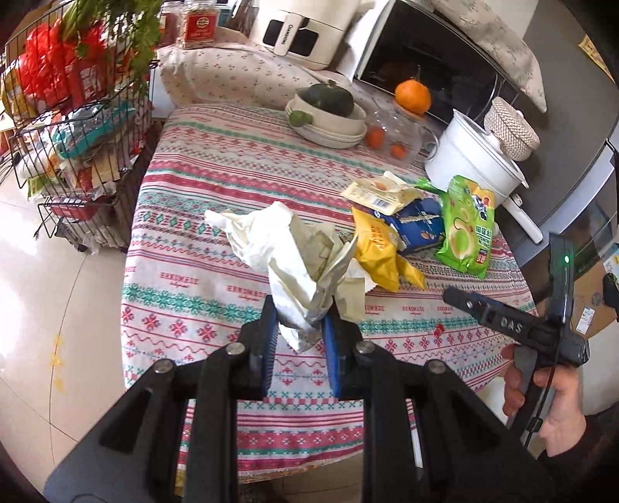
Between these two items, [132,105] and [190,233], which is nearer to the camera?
[190,233]

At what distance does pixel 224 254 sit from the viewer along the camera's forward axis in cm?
24.3

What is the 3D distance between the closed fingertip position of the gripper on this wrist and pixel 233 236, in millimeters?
53

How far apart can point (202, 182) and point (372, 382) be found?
0.977 ft

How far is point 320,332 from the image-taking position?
104 mm

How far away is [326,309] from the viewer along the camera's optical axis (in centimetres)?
10.0

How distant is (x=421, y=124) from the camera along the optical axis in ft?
1.356

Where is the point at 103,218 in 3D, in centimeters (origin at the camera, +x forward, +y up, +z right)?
(36.7, 5.2, -40.8)

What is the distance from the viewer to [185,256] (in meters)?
0.223

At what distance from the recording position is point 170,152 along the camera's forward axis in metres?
0.299

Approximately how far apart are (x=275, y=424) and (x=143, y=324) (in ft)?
0.482

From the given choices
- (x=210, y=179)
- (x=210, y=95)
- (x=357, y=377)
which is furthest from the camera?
(x=210, y=95)

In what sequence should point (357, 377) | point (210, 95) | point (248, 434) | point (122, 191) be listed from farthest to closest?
point (210, 95)
point (122, 191)
point (248, 434)
point (357, 377)

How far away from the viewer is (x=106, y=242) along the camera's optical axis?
42.2cm

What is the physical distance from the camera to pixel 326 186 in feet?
1.189

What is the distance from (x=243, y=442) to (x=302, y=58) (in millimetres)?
694

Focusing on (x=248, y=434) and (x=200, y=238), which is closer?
(x=248, y=434)

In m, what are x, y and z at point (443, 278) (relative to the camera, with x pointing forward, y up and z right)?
(0.330, -0.055, 0.230)

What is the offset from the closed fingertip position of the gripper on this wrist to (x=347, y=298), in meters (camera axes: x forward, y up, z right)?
(0.030, -0.003, 0.033)

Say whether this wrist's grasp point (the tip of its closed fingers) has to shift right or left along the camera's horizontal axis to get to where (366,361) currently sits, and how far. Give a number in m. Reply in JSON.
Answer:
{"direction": "right", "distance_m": 0.023}

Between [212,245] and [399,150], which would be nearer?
[212,245]

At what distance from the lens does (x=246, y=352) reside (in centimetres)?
7.5

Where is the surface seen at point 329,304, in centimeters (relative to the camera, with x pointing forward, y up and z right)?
(10.2, -2.7, 1.3)

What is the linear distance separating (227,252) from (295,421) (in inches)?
7.20

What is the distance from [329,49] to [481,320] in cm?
63.5

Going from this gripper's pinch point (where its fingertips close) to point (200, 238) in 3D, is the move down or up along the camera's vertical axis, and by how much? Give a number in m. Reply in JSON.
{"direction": "up", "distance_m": 0.040}

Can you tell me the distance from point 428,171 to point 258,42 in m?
0.527
